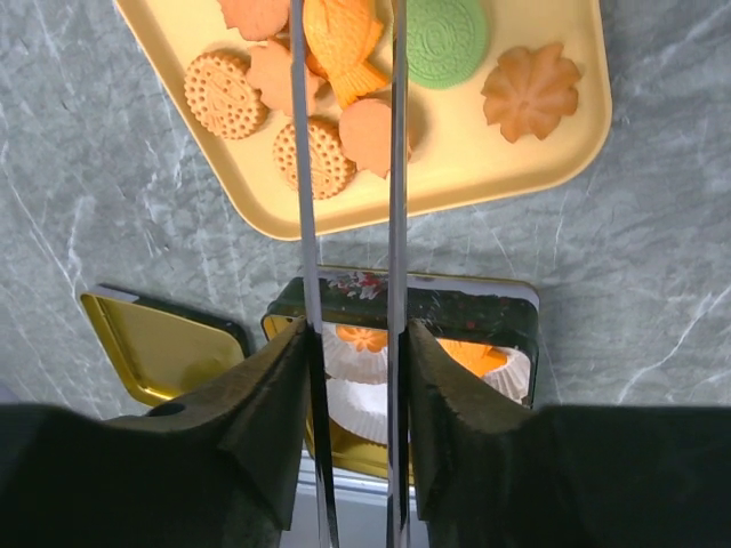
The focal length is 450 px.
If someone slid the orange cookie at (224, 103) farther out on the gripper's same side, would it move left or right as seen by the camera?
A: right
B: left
B
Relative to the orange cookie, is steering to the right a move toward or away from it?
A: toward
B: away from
B
